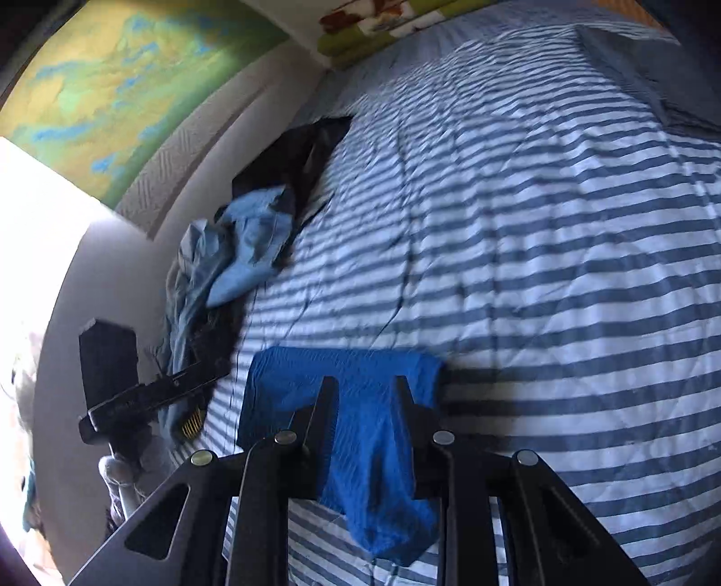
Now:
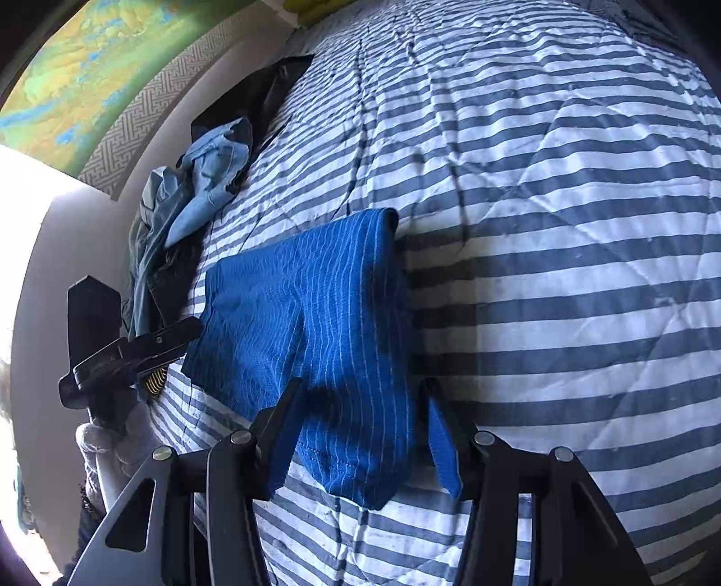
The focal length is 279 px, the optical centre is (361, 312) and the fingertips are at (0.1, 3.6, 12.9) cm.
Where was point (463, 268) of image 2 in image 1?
[489, 404]
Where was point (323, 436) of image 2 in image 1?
[371, 518]
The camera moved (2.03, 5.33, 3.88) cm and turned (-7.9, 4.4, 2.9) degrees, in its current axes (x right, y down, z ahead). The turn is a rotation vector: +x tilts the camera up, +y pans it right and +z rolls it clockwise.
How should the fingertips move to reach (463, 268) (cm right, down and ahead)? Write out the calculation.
Same point in image 1: (489, 404)
Lens distortion: too large to triangulate
Estimated depth ≈ 12.5 cm
Right of the camera ≈ 4.9 cm
Down from the camera ≈ -2.1 cm
From the fingertips = (right, down, depth) − fingertips = (4.9, -2.1, 12.5) − (0.1, 3.6, 12.9) = (4.8, -5.7, -0.4) cm
Between the fingers? no
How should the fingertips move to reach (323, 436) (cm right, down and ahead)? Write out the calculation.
Same point in image 1: (371, 518)
Lens distortion: too large to triangulate
Estimated depth ≈ 11.5 cm
Right of the camera ≈ -1.7 cm
Down from the camera ≈ 5.5 cm
From the fingertips = (right, down, depth) − fingertips = (-1.7, 5.5, 11.5) − (0.1, 3.6, 12.9) = (-1.8, 1.9, -1.4) cm
Between the fingers? maybe
